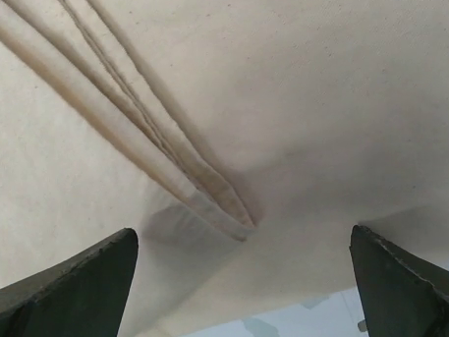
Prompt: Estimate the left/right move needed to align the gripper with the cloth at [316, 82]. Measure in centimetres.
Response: Should be 2.9 cm right.

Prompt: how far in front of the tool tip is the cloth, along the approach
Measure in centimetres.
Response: Approximately 4.5 cm.

